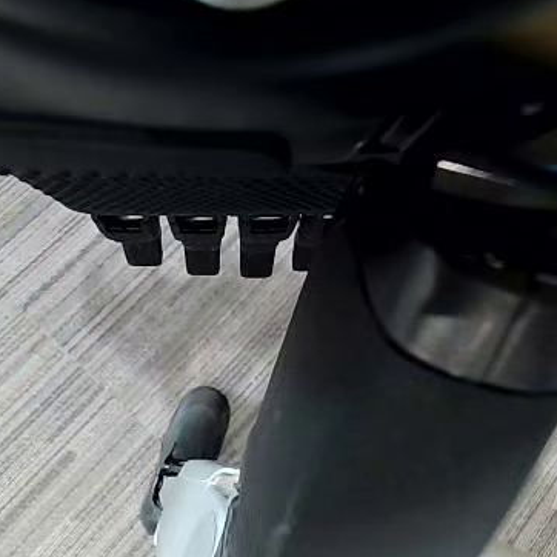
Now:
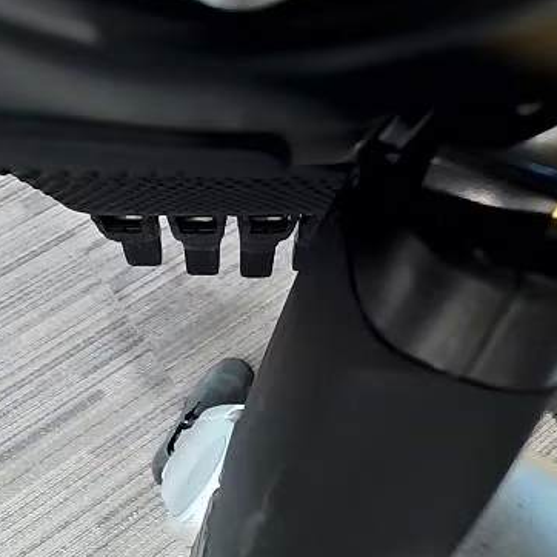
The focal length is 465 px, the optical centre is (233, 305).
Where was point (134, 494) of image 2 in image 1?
[129, 550]
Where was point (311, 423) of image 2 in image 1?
on the gripper
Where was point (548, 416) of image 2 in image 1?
hidden
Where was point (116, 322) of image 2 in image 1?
[71, 377]
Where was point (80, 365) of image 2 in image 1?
[43, 431]
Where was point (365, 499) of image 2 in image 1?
on the gripper
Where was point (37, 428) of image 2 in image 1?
[12, 507]
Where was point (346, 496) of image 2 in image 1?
on the gripper
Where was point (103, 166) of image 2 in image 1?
on the gripper
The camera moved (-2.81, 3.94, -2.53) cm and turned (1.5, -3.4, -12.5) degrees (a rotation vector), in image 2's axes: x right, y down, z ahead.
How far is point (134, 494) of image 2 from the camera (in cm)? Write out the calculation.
Same point in image 1: (129, 550)
Lens distortion: small
Without the rotation = (129, 550) rotated by (-1.5, 3.4, 12.5) degrees = (105, 536)
Disparity in y = 536 - 494 = 42 px
Pixels from centre = 536 - 305 = 231 px
Depth = (focal length · move down - pixels from centre · move ahead) / disparity = (465 · 3.94 - 231 · (-2.53)) / 42 = (1832.1 - (-584.43)) / 42 = 2416.53 / 42 = 57.5 cm
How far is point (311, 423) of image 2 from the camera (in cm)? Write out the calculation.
Same point in image 1: it moves with the camera, so can't triangulate
Depth ≈ 6.2 cm
